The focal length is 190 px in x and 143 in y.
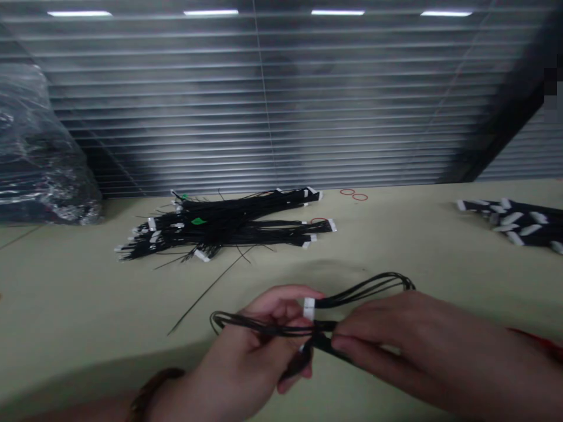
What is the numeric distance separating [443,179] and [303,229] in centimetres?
45.9

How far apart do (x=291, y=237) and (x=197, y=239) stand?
0.160 metres

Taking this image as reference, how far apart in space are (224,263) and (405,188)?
49.7 cm

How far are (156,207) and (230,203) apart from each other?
0.629 feet

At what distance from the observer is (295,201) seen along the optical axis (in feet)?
1.391

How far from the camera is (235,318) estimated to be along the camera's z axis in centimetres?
14.7

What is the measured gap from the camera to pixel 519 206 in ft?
1.030

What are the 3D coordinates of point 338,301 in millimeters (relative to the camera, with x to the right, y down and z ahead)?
(49, 102, 154)

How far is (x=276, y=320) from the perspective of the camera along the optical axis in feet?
0.566

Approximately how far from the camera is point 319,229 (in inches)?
13.13

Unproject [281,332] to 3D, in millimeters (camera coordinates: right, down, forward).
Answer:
(0, 121, 137)

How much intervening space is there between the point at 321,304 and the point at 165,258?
25.4cm

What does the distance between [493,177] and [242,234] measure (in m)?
0.698

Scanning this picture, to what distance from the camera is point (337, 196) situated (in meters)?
0.458

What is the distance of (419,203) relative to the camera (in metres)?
0.411

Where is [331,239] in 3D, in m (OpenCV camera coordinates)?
(0.088, 0.065, 0.319)

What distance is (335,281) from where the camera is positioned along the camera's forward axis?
245 millimetres

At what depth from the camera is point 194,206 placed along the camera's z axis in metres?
0.411
